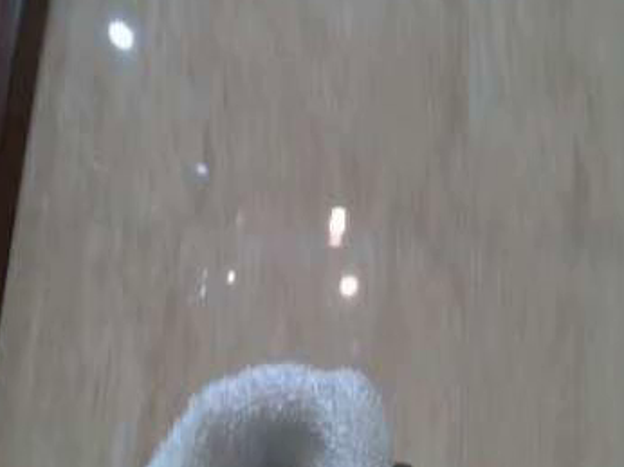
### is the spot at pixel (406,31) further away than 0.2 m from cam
Yes

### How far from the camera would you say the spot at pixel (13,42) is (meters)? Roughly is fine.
0.37

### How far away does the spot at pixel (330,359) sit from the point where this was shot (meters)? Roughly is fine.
0.32

